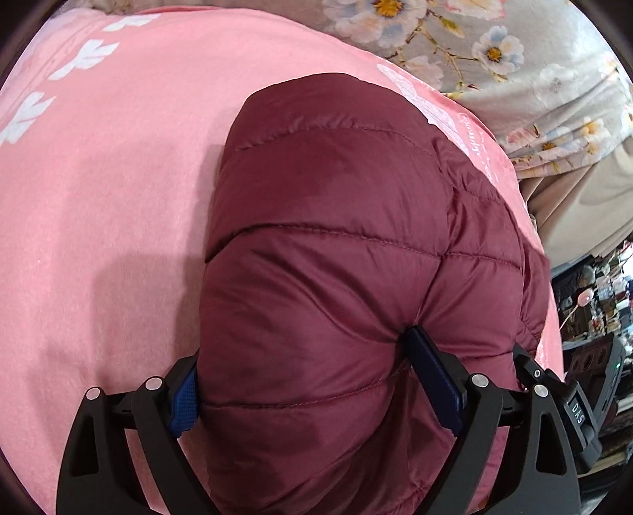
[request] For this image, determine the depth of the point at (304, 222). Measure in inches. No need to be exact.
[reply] The z-distance from the camera to the point at (304, 222) is 3 inches.
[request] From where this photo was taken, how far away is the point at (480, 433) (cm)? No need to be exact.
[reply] The distance between the lens and the point at (480, 433) is 4 centimetres.
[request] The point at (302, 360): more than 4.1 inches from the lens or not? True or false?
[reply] False
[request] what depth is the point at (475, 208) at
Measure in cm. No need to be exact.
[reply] The camera sees the point at (475, 208) at a depth of 12 centimetres.
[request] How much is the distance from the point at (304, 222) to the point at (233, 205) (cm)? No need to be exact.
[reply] The direct distance between the point at (304, 222) and the point at (233, 205) works out to 3 centimetres.
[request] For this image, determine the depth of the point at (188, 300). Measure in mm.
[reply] The point at (188, 300) lies at roughly 111 millimetres from the camera.
